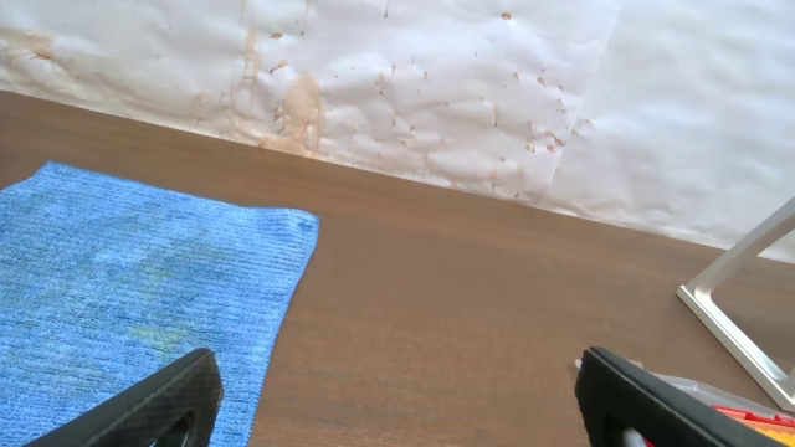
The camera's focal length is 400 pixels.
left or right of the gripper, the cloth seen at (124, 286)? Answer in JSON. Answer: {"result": "left"}
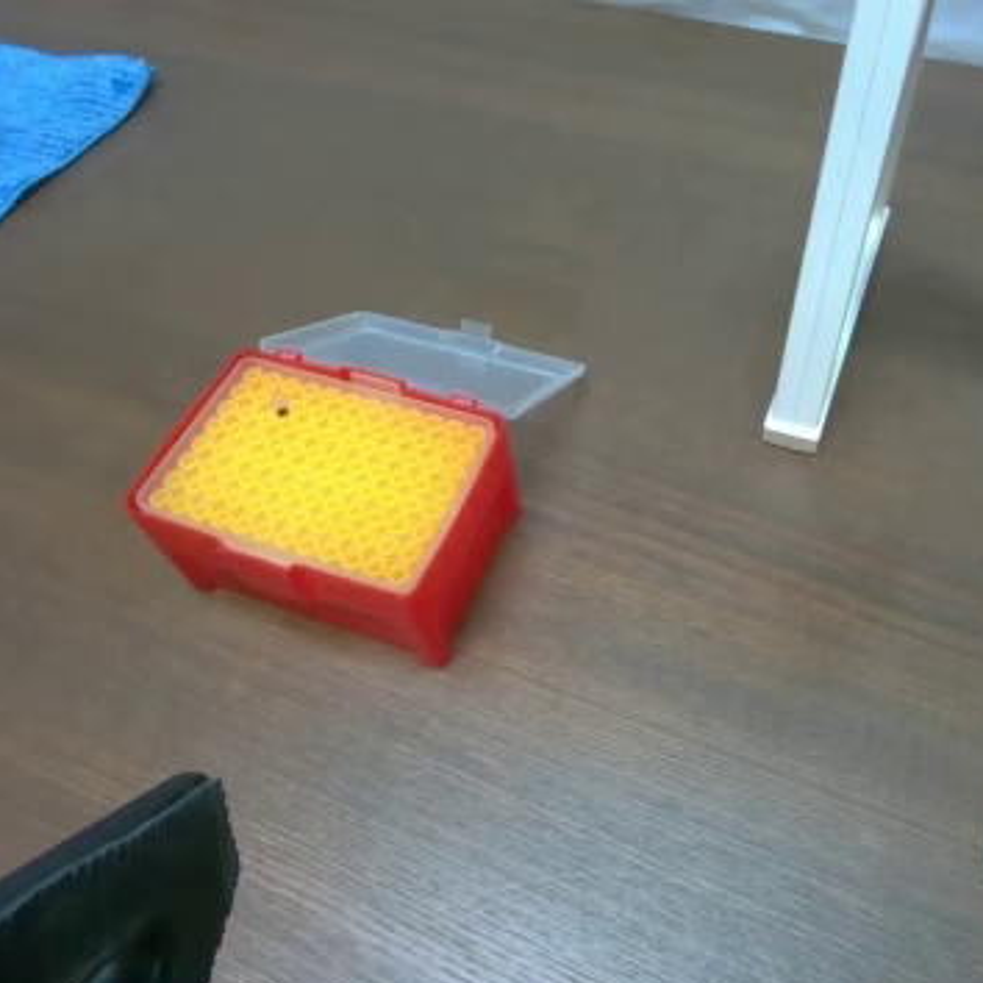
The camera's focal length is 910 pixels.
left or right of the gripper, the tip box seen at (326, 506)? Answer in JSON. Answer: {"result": "left"}
